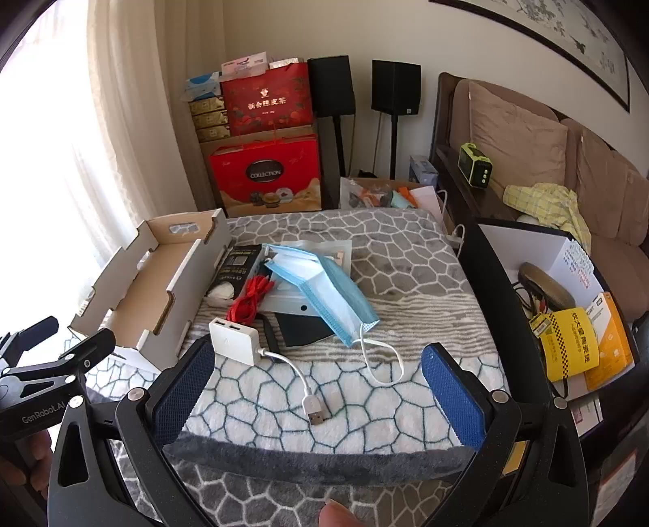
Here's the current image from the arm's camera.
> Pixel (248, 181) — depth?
71.9 centimeters
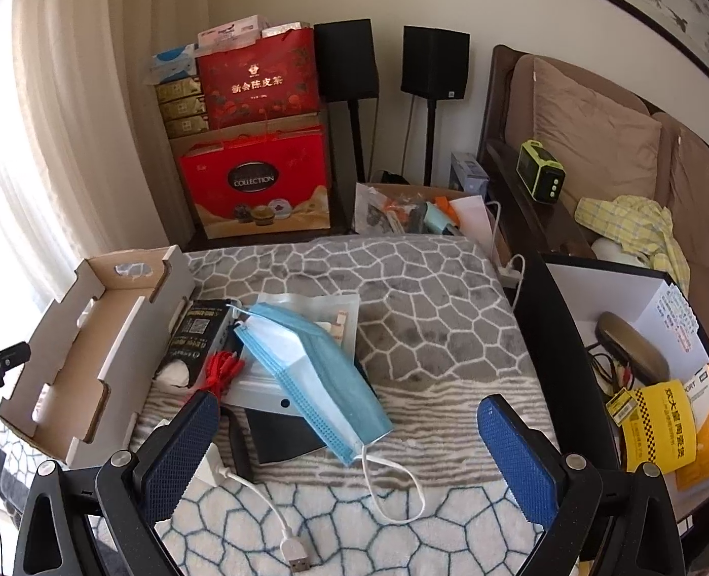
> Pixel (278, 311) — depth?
26.7 centimeters
